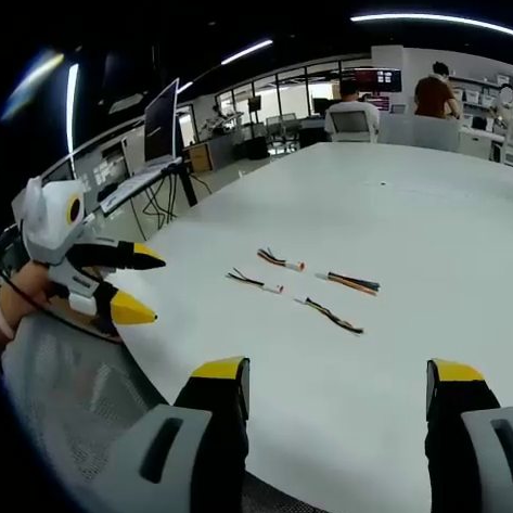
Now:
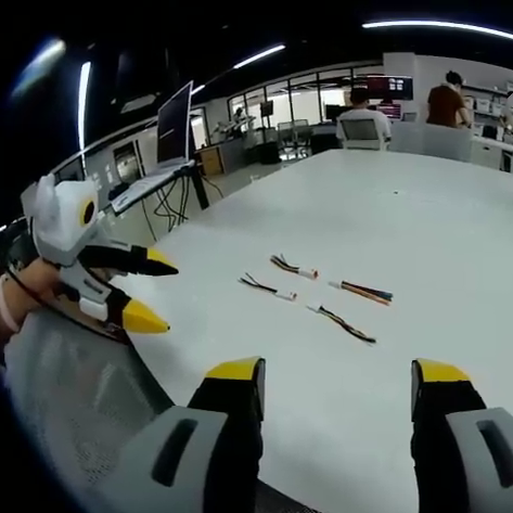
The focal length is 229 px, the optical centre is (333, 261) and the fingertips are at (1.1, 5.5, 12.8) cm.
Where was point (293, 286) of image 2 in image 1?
[280, 279]
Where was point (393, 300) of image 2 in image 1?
[379, 291]
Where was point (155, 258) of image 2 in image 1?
[142, 252]
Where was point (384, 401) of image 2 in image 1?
[374, 393]
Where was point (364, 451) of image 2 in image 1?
[357, 445]
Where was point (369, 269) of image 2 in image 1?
[357, 260]
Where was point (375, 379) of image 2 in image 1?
[364, 370]
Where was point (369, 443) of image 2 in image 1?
[361, 436]
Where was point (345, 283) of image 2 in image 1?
[332, 274]
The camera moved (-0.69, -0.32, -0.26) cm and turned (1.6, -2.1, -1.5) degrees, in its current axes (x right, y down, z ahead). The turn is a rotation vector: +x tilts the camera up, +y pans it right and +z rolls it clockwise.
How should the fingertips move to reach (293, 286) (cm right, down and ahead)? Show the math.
Match in image 1: (280, 279)
Lens distortion: small
Corrected for the turn = (280, 279) rotated by (-1.6, 2.1, 1.5) degrees = (288, 284)
Disparity in x = 288 - 293 = -5 px, too small to triangulate
Depth ≈ 30.7 cm
Right of the camera ≈ -5.4 cm
Down from the camera ≈ 3.5 cm
From the fingertips = (right, down, depth) - fingertips = (-5.4, 3.5, 30.7) - (1.1, 5.5, 12.8) = (-6.5, -2.0, 17.9) cm
Between the fingers? no
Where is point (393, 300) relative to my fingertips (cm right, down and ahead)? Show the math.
Match in image 1: (379, 291)
Lens distortion: small
Corrected for the turn = (379, 291) rotated by (-1.6, 2.1, 1.5) degrees = (387, 299)
Disparity in x = 387 - 393 = -6 px, too small to triangulate
Depth ≈ 27.0 cm
Right of the camera ≈ 7.3 cm
Down from the camera ≈ 4.8 cm
From the fingertips = (right, down, depth) - fingertips = (7.3, 4.8, 27.0) - (1.1, 5.5, 12.8) = (6.2, -0.7, 14.2) cm
Between the fingers? no
